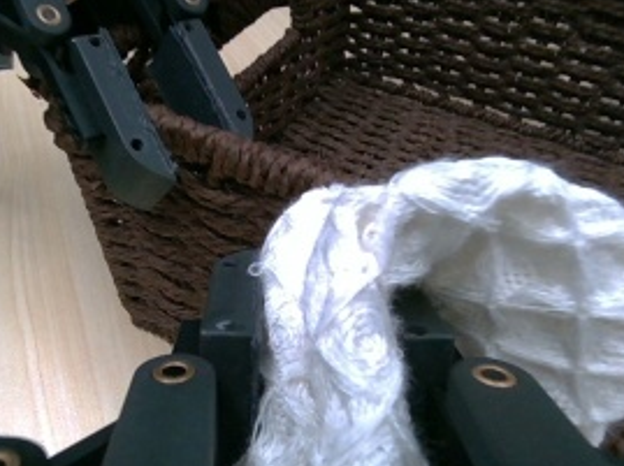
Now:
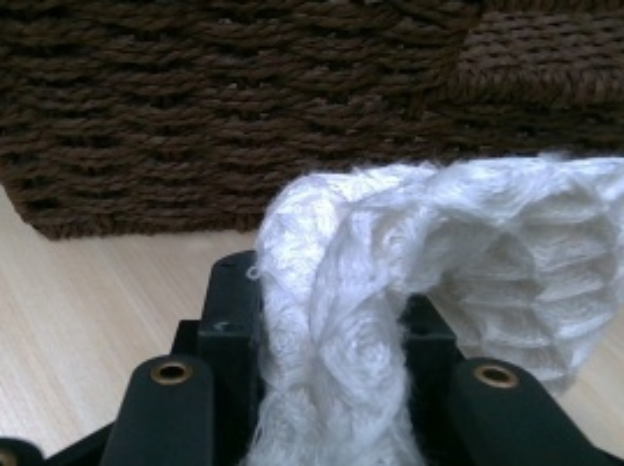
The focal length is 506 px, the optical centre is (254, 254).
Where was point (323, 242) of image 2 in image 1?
moved
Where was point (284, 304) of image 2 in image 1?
moved
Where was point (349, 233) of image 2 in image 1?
moved
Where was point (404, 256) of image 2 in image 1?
moved
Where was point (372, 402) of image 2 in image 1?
moved
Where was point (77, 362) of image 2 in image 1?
out of view
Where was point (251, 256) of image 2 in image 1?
on the gripper
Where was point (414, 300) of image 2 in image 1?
on the gripper
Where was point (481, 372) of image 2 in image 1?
on the gripper
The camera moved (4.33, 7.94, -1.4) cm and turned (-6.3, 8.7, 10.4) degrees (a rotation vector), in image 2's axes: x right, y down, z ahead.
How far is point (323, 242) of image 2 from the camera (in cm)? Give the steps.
In image 1: it moved, so can't triangulate
Estimated depth ≈ 8.8 cm
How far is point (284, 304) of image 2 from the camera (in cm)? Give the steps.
In image 1: it moved, so can't triangulate
Estimated depth ≈ 8.5 cm
